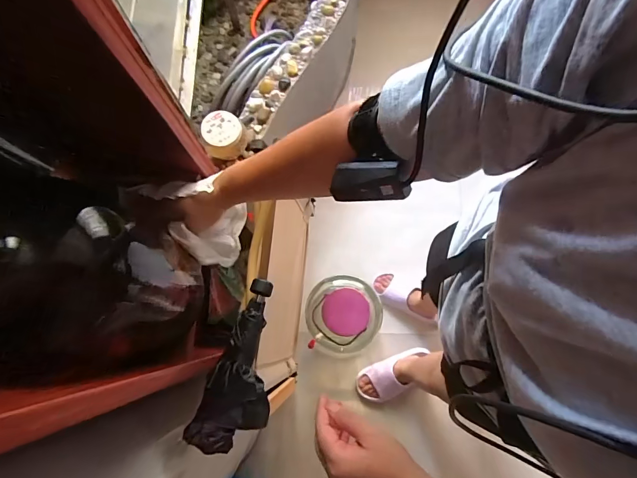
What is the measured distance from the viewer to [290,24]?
1478mm

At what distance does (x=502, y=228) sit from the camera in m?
0.248

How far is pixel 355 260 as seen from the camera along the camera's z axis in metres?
1.259

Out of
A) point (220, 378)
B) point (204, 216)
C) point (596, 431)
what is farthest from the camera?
point (220, 378)

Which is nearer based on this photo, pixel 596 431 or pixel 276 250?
pixel 596 431

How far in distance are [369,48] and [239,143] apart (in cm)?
106.0

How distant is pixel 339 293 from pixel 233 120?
1.687ft

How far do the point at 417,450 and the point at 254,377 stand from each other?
2.822 ft

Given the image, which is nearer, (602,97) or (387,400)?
(602,97)

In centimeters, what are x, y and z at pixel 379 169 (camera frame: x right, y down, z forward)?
(5.3, -6.0, 31.0)

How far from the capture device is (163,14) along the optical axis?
1.011 meters

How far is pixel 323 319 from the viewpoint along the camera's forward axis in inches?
37.48

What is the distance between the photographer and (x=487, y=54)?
0.213 meters

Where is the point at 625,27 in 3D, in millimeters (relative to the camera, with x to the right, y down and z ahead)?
(121, -84, 140)

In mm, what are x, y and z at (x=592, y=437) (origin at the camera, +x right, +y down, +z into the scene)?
(143, 104, 186)

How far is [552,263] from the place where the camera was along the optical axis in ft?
0.649

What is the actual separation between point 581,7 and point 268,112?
3.138ft

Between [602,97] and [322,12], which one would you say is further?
[322,12]

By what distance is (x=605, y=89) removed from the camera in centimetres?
15.9

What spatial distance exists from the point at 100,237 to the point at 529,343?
36.2 cm

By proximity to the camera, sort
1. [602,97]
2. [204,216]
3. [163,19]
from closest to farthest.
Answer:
[602,97]
[204,216]
[163,19]

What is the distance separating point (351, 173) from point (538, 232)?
165 millimetres

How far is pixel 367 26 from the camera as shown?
1576 mm
